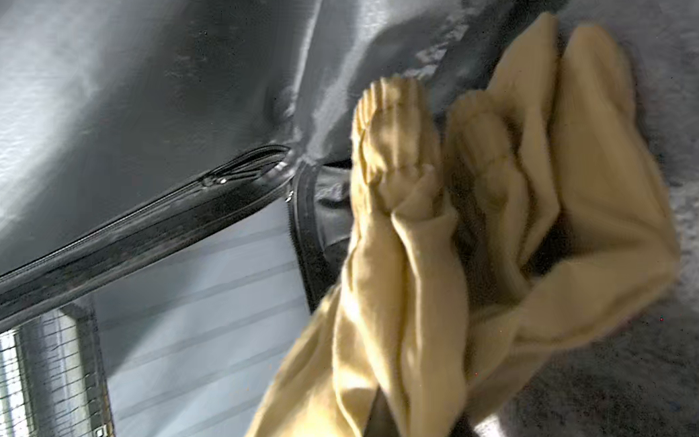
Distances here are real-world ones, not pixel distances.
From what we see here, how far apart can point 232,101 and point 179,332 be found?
0.530 meters

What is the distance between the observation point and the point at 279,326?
0.774 metres

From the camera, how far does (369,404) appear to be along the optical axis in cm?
8.7

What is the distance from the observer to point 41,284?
33.0 cm

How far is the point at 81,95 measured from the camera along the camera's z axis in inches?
7.99

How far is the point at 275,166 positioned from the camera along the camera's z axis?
35.9 cm

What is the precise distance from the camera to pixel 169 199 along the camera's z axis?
0.329 meters

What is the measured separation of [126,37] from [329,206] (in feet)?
0.668

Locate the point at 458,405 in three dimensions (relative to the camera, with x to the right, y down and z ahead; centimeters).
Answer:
(1.8, 2.8, 7.7)

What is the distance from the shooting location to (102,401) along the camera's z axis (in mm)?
560

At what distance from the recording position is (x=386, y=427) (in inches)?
3.19

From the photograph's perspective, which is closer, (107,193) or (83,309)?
(107,193)

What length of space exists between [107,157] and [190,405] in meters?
0.556

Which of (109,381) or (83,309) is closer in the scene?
(83,309)

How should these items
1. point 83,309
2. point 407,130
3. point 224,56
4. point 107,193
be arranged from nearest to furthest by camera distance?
point 407,130 < point 224,56 < point 107,193 < point 83,309

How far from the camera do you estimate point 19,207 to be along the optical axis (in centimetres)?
25.6

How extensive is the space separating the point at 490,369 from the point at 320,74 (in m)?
0.188

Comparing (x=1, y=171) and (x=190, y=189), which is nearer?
(x=1, y=171)

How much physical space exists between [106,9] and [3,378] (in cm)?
60.4

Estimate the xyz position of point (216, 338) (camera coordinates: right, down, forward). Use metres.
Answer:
(-0.186, 0.155, 0.738)

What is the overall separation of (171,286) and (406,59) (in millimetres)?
585

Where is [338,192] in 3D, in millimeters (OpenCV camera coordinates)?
(-7, -21, 360)

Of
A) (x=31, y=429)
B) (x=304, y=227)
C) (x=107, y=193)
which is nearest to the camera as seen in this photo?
(x=107, y=193)
